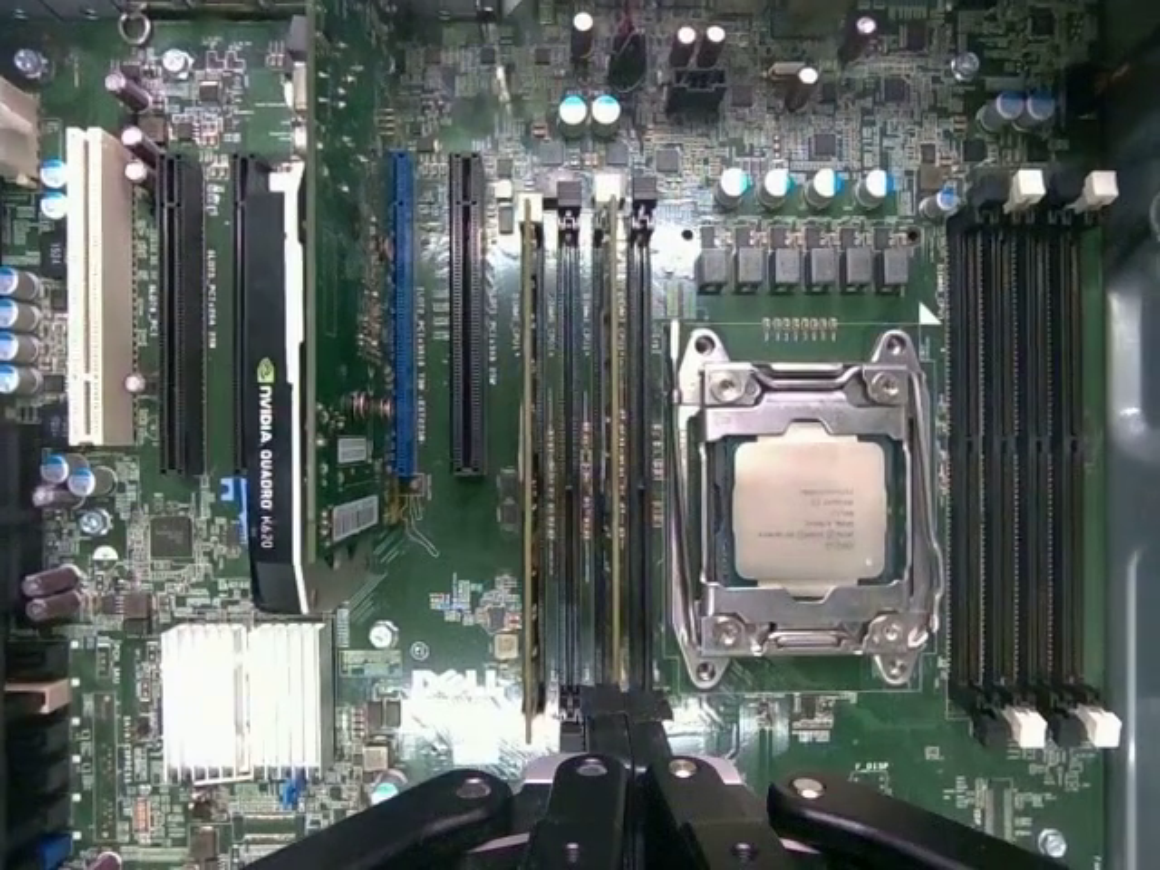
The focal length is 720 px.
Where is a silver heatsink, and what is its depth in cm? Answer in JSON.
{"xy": [247, 698], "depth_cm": 19.7}
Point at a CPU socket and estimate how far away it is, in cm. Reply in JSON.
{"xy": [805, 508], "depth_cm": 20.1}
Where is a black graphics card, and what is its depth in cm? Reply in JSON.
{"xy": [274, 397], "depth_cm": 13.7}
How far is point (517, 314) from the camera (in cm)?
20.8
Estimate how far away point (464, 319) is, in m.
0.204
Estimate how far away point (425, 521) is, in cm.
20.7
